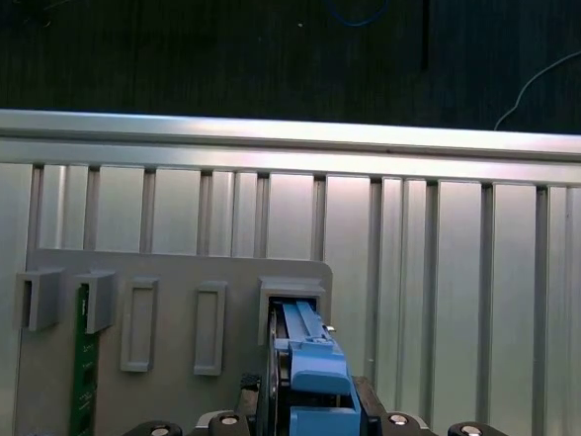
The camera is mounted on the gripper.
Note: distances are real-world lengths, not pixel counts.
Prompt: If I drew a straight line from the spot at (219, 265) to the spot at (217, 299), how long would it be? Roughly is fine. Reply in plain English.
Response: The spot at (219, 265) and the spot at (217, 299) sit about 2cm from each other.

Prompt: Pick the farther one: the spot at (183, 78) or the green memory stick seen at (84, 377). Reply in plain English.
Response: Of the two, the spot at (183, 78) and the green memory stick seen at (84, 377), the farther is the spot at (183, 78).

Prompt: Distance from camera to the spot at (279, 13) minus distance to the spot at (219, 265): what is it? Roughly is fine. Reply in plain English.
Response: The front-to-back separation from the spot at (219, 265) back to the spot at (279, 13) is 86cm.

